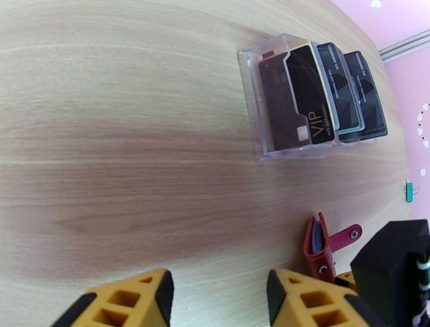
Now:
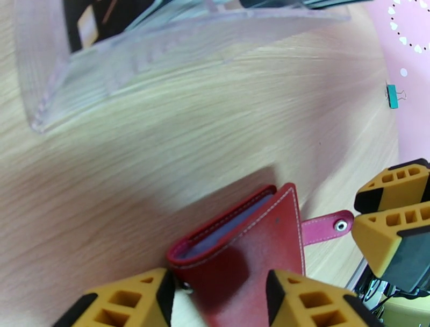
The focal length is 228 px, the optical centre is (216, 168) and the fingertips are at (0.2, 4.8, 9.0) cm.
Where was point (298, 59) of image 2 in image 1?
[349, 161]
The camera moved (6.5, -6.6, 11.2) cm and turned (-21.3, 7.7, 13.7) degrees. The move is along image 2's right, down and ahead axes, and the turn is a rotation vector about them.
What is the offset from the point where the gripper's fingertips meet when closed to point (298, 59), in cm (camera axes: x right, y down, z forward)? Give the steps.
In image 1: (349, 161)
Lens distortion: too large to triangulate
Depth ~ 14.2 cm
Right of the camera ~ 6.0 cm
Down from the camera ~ -7.8 cm
Offset = (right, down, depth) - fingertips = (6.0, -7.8, 14.2) - (0.2, 4.8, 9.0) = (5.8, -12.6, 5.2) cm
Would the fingertips close on that exact spot? no
